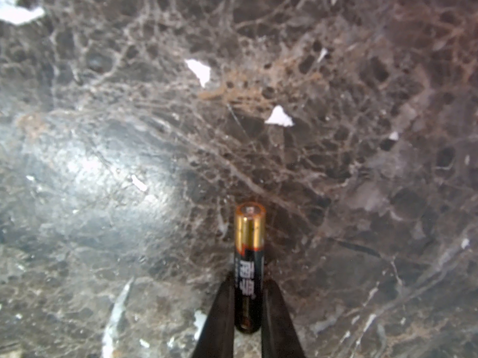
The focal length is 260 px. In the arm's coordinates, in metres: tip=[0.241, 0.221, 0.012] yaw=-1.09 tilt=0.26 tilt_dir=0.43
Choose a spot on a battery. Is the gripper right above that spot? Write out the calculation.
Battery: pixel (250, 244)
Where the gripper would land: (243, 295)
Gap right in the image ~ 0.003 m
Gap up in the image ~ 0.022 m
Image right, in the arm's axes = (cos(yaw), sin(yaw)) = (cos(-1.09), sin(-1.09)) = (0.462, -0.887)
Image up, in the arm's axes = (-sin(yaw), cos(yaw)) = (0.887, 0.462)
Move = gap right * image right + gap up * image up = 0.003 * (0.462, -0.887) + 0.022 * (0.887, 0.462) = (0.021, 0.008) m
New position = tip + move = (0.241, 0.221) + (0.021, 0.008) = (0.262, 0.229) m
Length of the move = sqrt(0.021**2 + 0.008**2) = 0.022 m
Lined up (within 0.02 m)? 0.022 >= 0.02, so no
